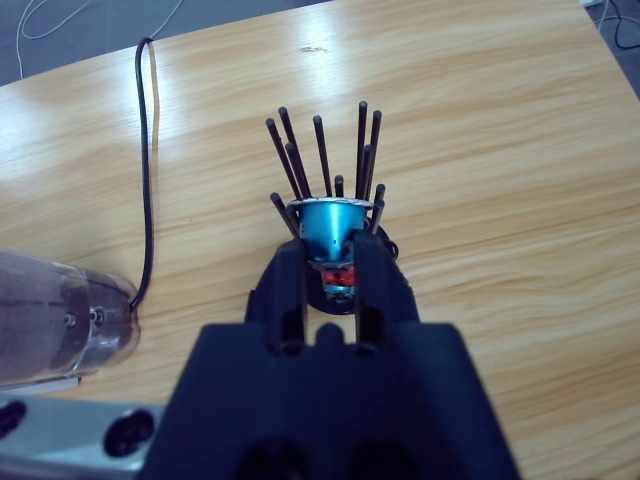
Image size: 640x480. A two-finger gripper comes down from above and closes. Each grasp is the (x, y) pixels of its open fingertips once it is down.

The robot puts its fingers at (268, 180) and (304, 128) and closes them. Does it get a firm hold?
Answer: Yes

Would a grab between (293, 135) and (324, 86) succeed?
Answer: No

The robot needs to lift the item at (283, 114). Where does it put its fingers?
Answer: [[266, 196], [314, 119]]

